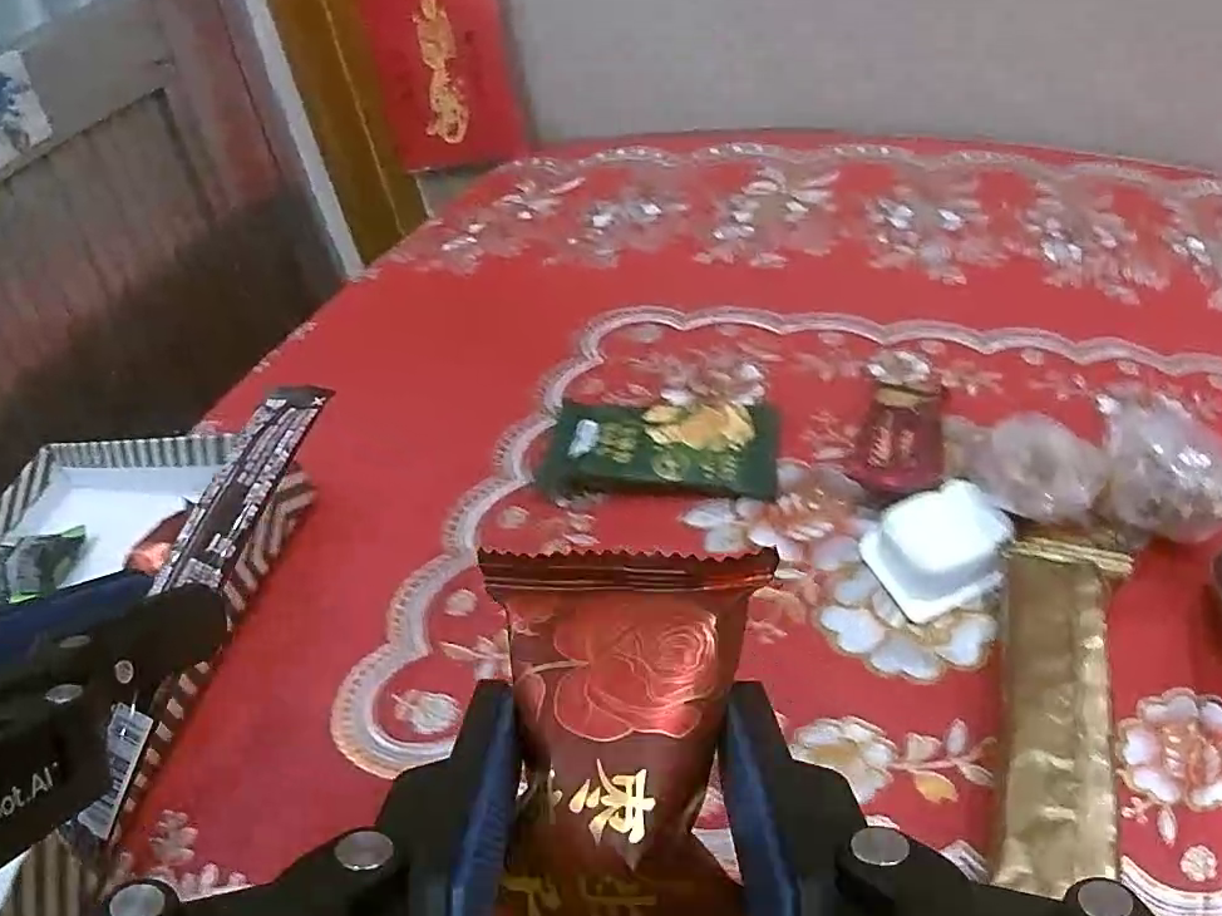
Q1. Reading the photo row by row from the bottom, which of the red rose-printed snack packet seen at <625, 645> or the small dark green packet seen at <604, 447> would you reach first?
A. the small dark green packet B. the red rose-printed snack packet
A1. B

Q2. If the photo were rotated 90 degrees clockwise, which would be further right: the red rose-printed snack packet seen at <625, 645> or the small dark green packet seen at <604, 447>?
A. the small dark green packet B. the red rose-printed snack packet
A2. A

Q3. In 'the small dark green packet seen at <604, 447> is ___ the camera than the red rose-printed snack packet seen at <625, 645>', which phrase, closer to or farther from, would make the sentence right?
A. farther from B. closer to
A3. A

